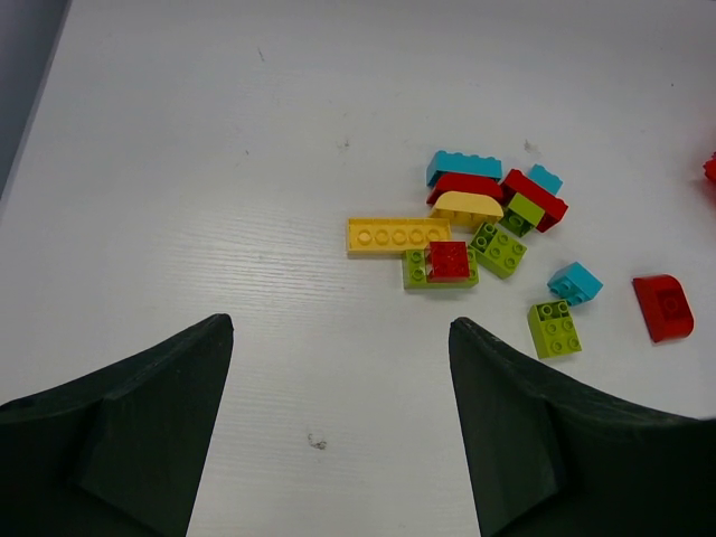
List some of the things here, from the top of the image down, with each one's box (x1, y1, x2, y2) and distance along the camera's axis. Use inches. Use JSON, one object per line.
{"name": "blue toy brick", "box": [426, 151, 502, 187], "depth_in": 15.5}
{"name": "red toy brick", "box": [704, 153, 716, 182], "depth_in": 17.4}
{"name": "blue toy brick", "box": [528, 164, 563, 196], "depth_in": 15.9}
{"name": "red toy brick", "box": [501, 169, 568, 233], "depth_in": 15.7}
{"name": "red toy brick", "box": [426, 173, 502, 206], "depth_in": 15.4}
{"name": "yellow toy brick", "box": [431, 191, 503, 229], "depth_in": 15.1}
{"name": "green toy brick", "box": [500, 194, 545, 237], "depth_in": 15.4}
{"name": "yellow toy brick", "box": [347, 218, 452, 254], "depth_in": 15.2}
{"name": "green toy brick", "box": [469, 223, 527, 279], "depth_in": 15.3}
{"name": "red toy brick", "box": [425, 242, 470, 283], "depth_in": 14.1}
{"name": "green toy brick", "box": [403, 248, 479, 289], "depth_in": 14.7}
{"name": "blue toy brick", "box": [547, 262, 603, 307], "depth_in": 14.8}
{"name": "red toy brick", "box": [633, 275, 695, 342], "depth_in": 15.4}
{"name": "green toy brick", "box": [528, 300, 582, 359], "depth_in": 14.8}

